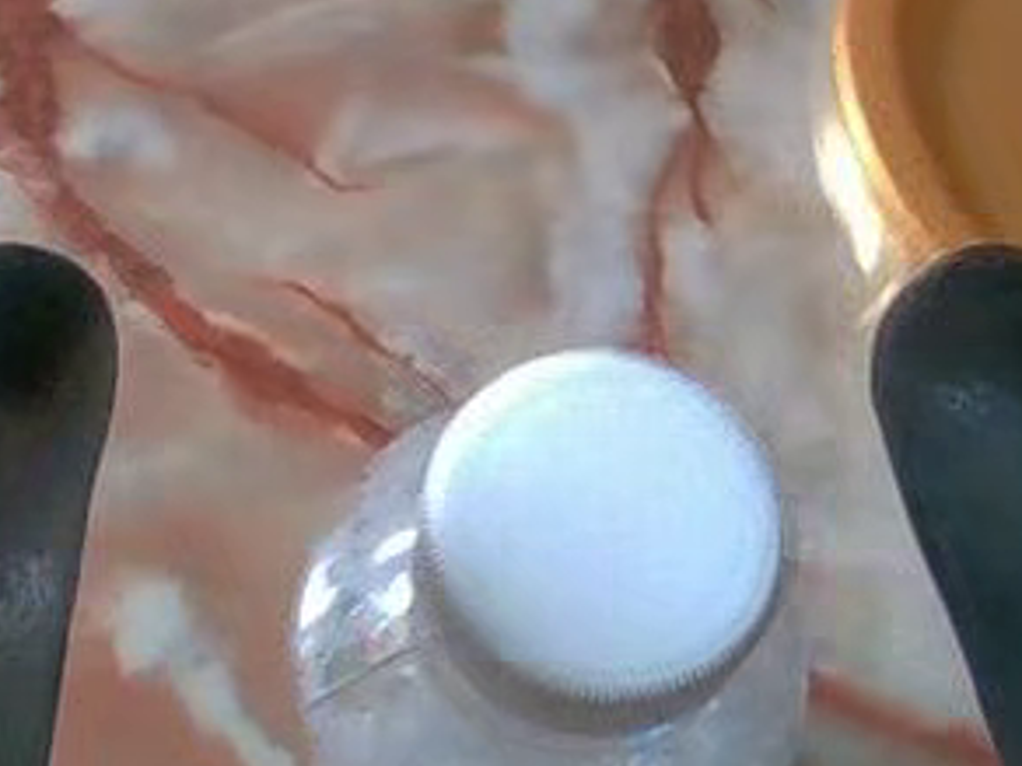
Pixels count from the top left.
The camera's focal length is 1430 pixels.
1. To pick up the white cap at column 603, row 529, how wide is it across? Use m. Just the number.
0.027
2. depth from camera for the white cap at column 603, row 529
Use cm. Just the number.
10.9
